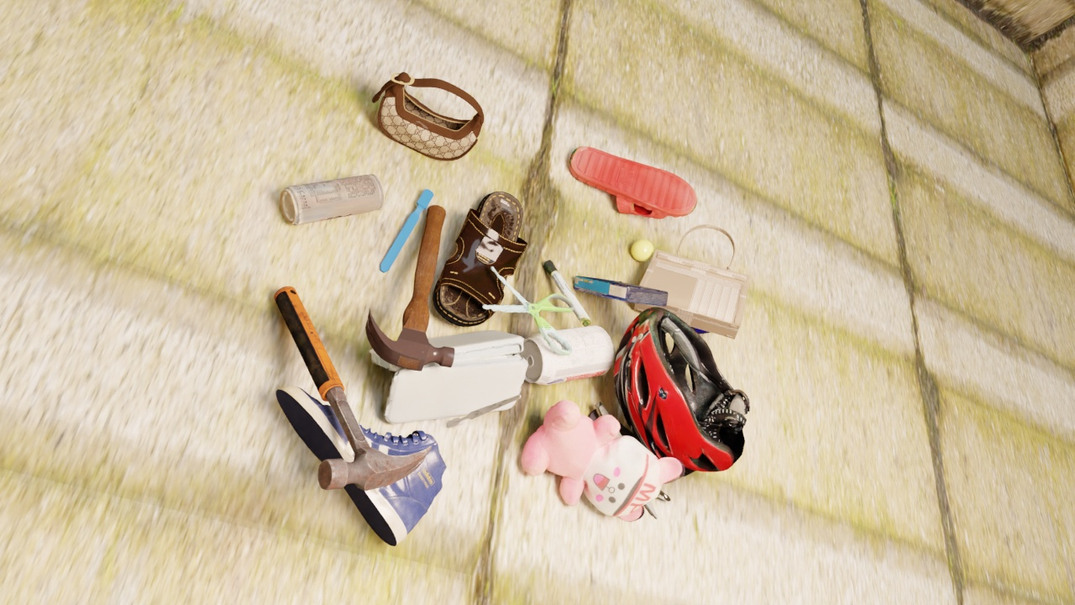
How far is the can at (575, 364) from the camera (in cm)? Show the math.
Opposite edges: (522, 356), (612, 341)
Physical span parallel to the image plane ≈ 13.8 cm
Span in the image = √((612 − 522)² + (356 − 341)²) = 91 px
Focal length ≈ 770 px
Distance = focal length × physical span ÷ span in the image = 770 × 13.8 ÷ 91 = 116.8 cm
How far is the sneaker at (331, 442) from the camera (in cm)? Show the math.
Opposite edges: (278, 389), (399, 543)
Physical span parallel to the image plane ≈ 24.0 cm
Span in the image = √((399 − 278)² + (543 − 389)²) = 196 px
Distance = focal length × physical span ÷ span in the image = 770 × 24.0 ÷ 196 = 94.3 cm
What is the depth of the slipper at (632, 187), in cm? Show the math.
Opposite edges: (568, 167), (695, 207)
Physical span parallel to the image plane ≈ 24.3 cm
Span in the image = √((695 − 568)² + (207 − 167)²) = 133 px
Distance = focal length × physical span ÷ span in the image = 770 × 24.3 ÷ 133 = 140.7 cm
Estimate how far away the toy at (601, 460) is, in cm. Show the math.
Opposite edges: (544, 416), (659, 496)
Physical span parallel to the image plane ≈ 19.9 cm
Span in the image = √((659 − 544)² + (496 − 416)²) = 140 px
Distance = focal length × physical span ÷ span in the image = 770 × 19.9 ÷ 140 = 109.4 cm
